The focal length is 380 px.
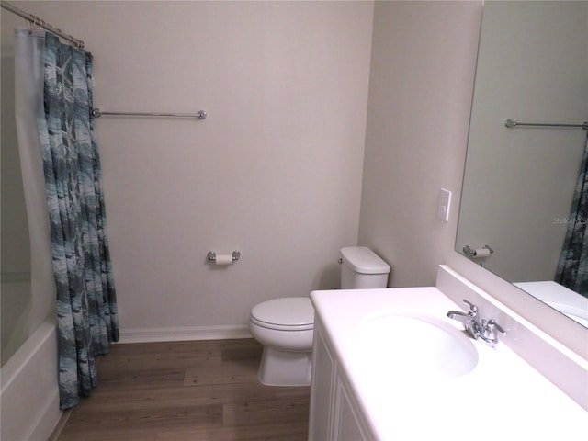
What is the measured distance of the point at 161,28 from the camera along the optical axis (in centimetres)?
222

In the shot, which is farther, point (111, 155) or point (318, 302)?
point (111, 155)

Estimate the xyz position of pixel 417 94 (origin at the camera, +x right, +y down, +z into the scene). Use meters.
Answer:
(0.58, -0.60, 1.80)

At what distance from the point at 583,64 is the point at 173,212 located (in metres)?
2.16

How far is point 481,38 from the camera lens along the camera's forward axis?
1338mm

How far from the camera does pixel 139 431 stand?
1.86m

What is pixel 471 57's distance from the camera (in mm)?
1399

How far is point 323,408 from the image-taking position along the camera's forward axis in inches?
53.0

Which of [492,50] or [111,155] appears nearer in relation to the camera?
[492,50]

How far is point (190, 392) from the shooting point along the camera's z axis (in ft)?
6.99

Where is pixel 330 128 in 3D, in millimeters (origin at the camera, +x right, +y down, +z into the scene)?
(236, -601, 2480)

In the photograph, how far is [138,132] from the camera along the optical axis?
7.63 ft

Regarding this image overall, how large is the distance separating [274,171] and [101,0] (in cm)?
137

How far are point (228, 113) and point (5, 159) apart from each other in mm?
1350

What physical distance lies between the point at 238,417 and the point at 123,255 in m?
1.25

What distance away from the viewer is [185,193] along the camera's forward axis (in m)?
2.45

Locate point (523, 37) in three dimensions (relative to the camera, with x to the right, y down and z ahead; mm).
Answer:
(718, -574, 1193)

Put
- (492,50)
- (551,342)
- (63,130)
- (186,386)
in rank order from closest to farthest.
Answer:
(551,342) < (492,50) < (63,130) < (186,386)

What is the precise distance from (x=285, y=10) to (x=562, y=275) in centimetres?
204

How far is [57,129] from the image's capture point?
5.74ft

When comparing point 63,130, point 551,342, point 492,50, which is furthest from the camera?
point 63,130

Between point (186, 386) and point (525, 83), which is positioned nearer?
point (525, 83)

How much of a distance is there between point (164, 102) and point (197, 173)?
1.52ft
